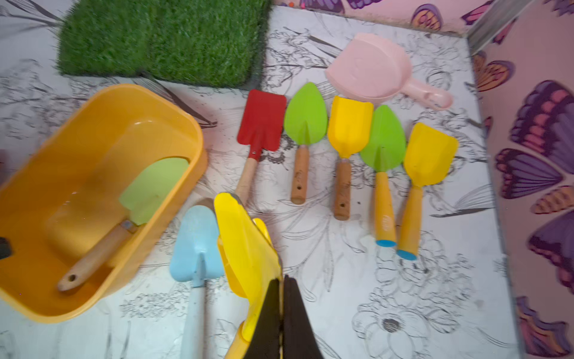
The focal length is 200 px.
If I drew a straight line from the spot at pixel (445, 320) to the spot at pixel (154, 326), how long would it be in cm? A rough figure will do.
38
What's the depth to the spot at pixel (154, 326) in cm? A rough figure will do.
25
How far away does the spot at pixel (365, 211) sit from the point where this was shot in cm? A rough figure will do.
30
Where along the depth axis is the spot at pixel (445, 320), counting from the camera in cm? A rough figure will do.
27
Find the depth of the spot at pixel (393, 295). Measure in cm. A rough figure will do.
27
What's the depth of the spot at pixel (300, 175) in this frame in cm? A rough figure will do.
28
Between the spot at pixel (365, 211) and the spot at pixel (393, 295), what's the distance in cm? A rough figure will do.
11
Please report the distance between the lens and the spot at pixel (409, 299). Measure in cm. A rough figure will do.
27
